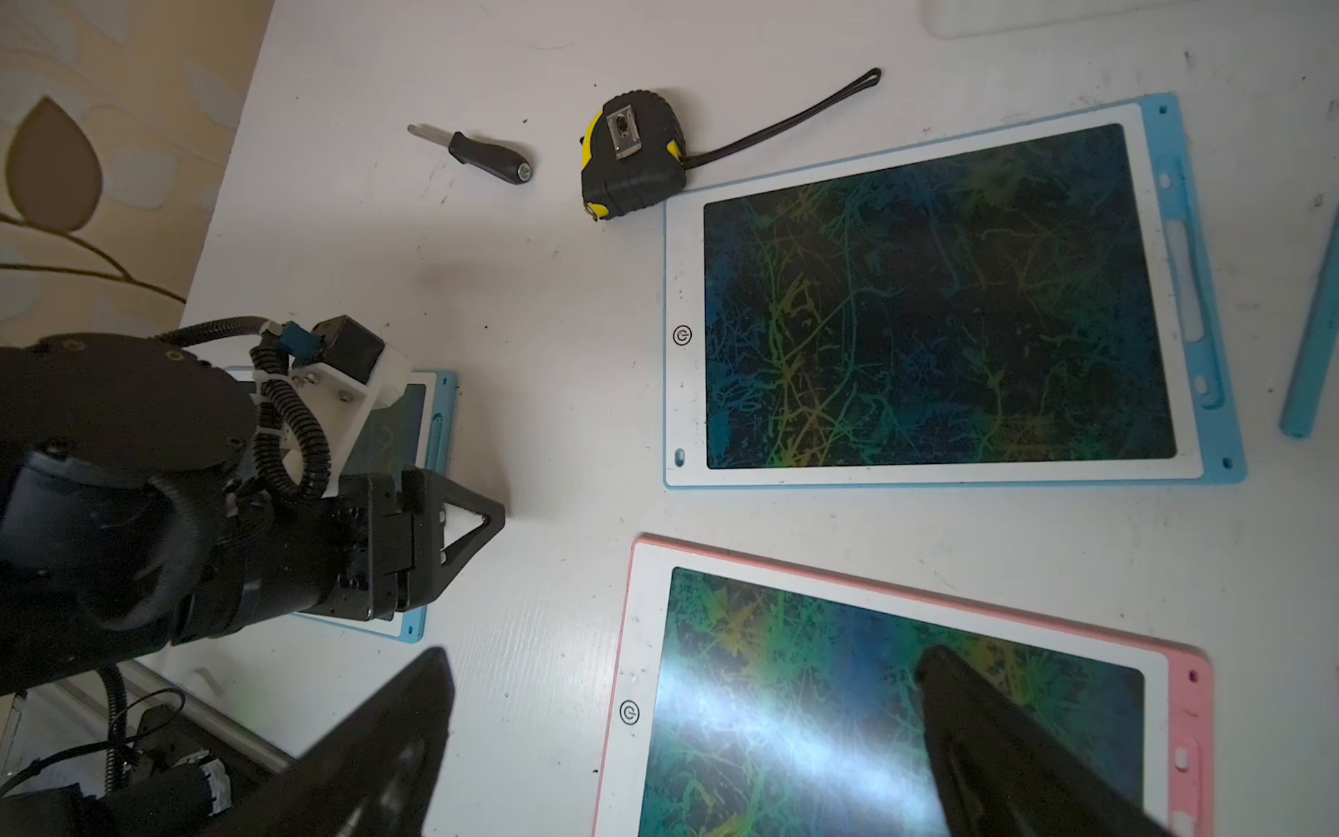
3.3 inches: is the back blue tablet wider than that? Reply YES or NO.
Answer:
YES
